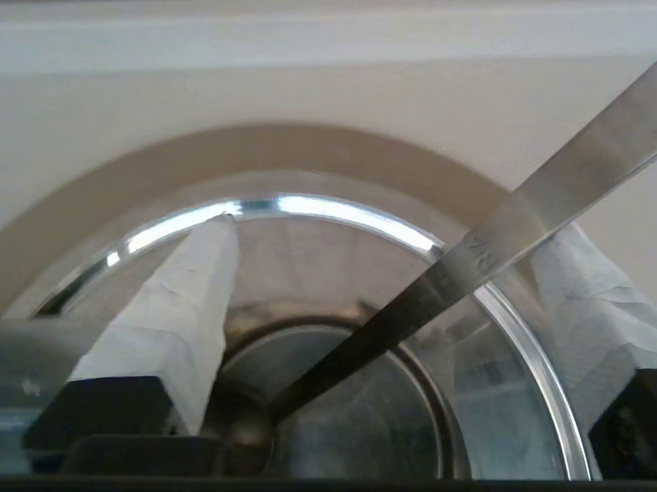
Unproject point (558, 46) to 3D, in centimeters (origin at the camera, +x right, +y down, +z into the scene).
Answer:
(12.2, -10.5, 23.0)

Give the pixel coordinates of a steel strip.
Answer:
(561, 198)

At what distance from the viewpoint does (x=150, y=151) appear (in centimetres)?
21.6

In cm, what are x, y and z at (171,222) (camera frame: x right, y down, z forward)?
(-6.9, -1.0, 19.6)

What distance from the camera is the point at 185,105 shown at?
227mm

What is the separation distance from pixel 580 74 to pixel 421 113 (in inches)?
3.45

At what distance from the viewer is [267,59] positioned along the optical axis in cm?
23.4

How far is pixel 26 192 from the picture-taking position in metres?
0.210

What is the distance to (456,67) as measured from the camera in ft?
0.757

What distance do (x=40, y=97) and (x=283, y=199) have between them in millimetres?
145

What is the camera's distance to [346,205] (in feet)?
0.638

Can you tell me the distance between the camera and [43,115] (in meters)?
0.228

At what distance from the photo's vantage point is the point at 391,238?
189 mm

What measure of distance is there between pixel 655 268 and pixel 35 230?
273 mm

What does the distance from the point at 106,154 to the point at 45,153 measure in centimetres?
3.0
